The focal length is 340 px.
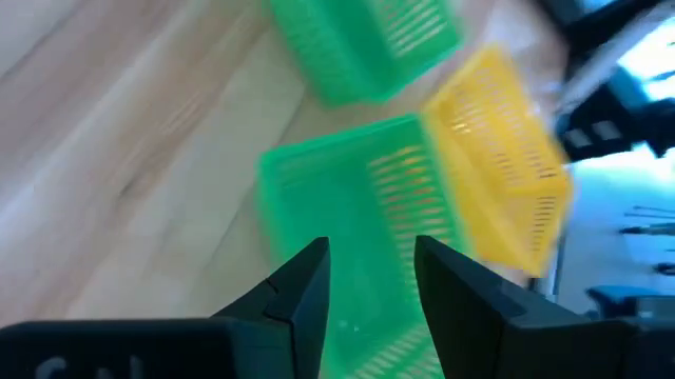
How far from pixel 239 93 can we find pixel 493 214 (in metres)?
0.19

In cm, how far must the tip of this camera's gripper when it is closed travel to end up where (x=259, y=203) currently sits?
11.3

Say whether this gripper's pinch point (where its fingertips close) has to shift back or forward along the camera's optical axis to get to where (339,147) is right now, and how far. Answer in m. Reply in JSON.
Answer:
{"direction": "forward", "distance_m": 0.076}

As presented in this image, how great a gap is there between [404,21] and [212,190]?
185 mm

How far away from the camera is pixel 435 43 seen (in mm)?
251

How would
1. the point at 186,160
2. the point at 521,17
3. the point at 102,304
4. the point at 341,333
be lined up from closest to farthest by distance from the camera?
the point at 102,304 < the point at 186,160 < the point at 341,333 < the point at 521,17

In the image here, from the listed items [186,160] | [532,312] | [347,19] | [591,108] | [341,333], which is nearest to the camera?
[532,312]

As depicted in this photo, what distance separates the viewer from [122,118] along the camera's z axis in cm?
17.5

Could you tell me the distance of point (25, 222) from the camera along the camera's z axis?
14.9cm

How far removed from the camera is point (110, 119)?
17.2 centimetres

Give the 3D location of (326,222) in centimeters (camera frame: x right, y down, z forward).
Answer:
(-0.9, 1.9, 22.6)

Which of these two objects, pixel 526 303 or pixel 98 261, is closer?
pixel 526 303

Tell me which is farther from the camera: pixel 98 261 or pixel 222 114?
pixel 222 114

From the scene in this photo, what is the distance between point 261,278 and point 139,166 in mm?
89

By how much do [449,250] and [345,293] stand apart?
0.14m

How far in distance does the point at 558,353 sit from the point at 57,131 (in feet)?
0.67

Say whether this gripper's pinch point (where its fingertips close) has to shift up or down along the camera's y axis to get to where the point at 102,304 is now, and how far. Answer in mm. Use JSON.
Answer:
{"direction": "down", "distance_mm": 33}

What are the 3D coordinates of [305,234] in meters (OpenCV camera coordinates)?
(-0.022, 0.026, 0.216)

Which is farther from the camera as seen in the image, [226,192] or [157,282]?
[226,192]

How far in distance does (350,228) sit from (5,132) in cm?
18.4

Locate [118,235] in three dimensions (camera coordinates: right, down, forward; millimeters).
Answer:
(-109, 21, 166)

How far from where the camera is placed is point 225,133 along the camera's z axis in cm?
20.2

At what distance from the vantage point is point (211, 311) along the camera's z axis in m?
0.18

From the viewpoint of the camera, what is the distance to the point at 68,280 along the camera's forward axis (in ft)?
0.50

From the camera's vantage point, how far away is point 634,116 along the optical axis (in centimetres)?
49.6

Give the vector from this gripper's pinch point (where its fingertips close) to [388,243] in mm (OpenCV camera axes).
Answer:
(25, 18, 139)

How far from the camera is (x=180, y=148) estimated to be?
7.38 inches
